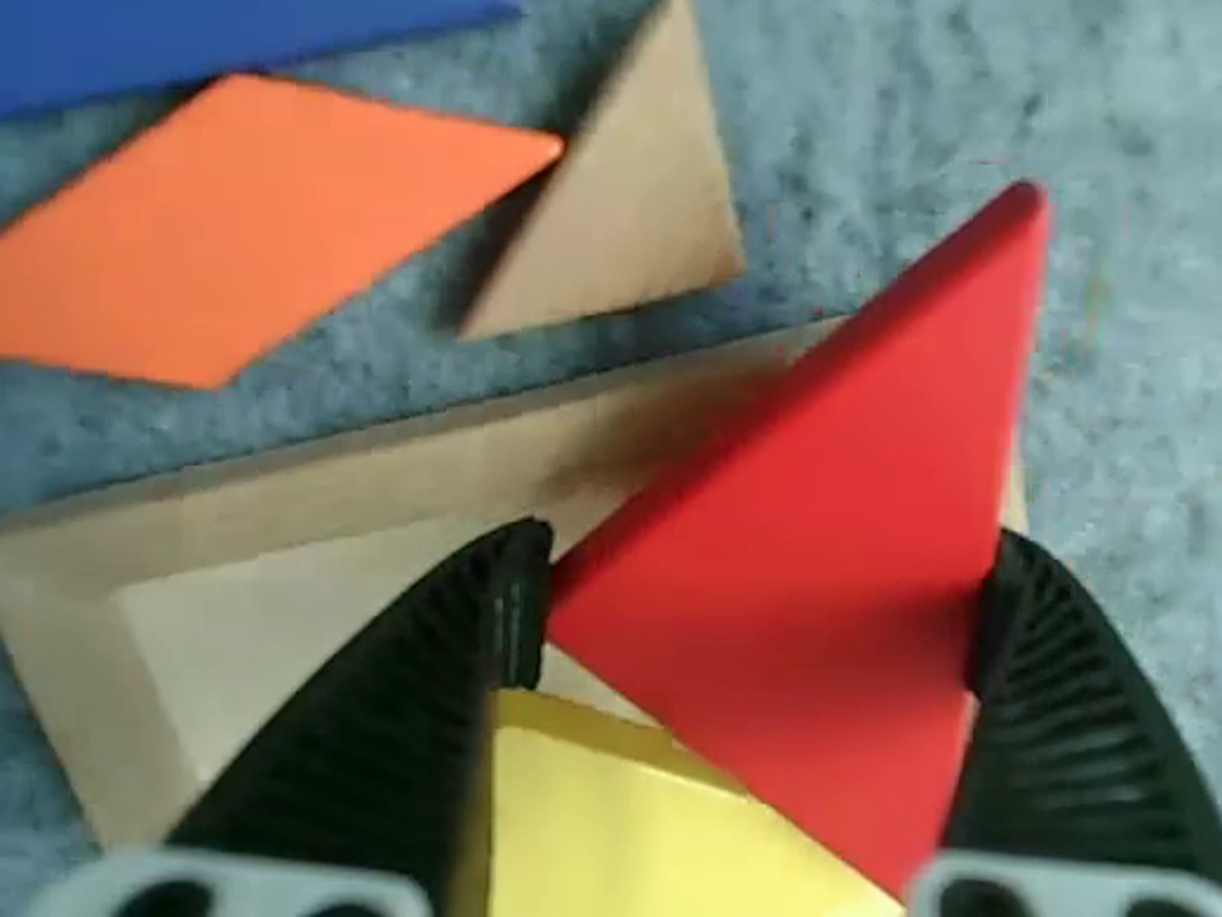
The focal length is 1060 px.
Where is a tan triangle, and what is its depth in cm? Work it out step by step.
Location: (612, 189)
Opposite edges: (568, 150), (742, 253)
Size in pixels = √((742 − 568)² + (253 − 150)²) = 202 px
True size ≈ 2.2 cm
Depth = focal length × true size ÷ size in pixels = 1060 × 2.2 ÷ 202 = 11.5 cm
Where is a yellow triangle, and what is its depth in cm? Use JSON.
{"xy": [628, 826], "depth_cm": 13.5}
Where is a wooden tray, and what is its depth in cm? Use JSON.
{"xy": [250, 492], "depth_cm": 11.8}
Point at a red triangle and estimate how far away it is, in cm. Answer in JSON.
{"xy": [863, 447], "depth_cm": 10.3}
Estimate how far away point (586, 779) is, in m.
0.13
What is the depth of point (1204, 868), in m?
0.07
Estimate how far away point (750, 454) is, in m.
0.10
